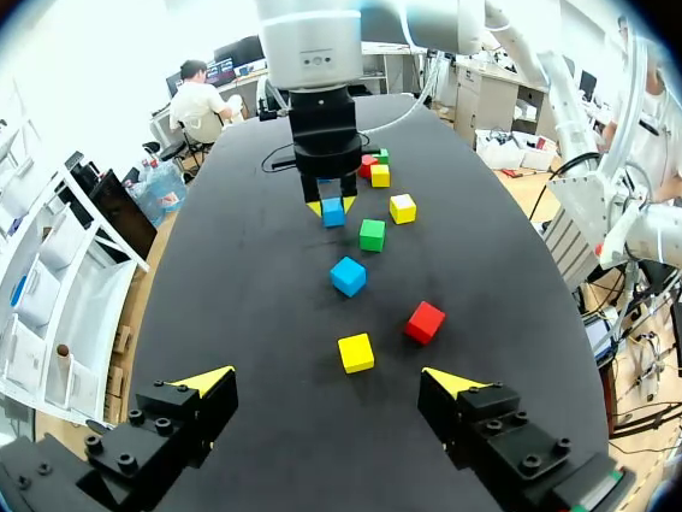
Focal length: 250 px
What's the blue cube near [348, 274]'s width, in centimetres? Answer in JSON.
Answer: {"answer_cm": 3.8}
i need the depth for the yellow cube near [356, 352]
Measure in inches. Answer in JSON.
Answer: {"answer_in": 9.5}
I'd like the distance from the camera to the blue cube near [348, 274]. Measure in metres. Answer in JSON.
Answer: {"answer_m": 0.294}
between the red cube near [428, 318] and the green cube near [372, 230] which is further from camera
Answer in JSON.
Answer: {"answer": "green cube"}
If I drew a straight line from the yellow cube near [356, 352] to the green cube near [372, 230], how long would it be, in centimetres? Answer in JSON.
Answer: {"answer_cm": 16.2}
